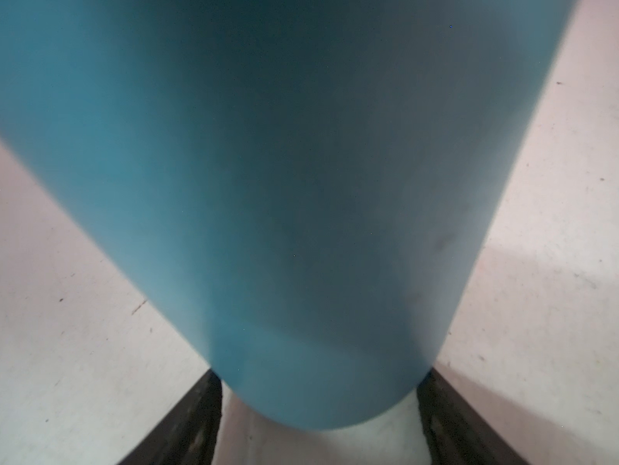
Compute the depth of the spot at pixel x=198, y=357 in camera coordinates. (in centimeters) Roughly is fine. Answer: The spot at pixel x=198, y=357 sits about 12 centimeters away.
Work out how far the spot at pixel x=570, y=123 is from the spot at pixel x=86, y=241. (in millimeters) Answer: They're about 328 millimeters apart.
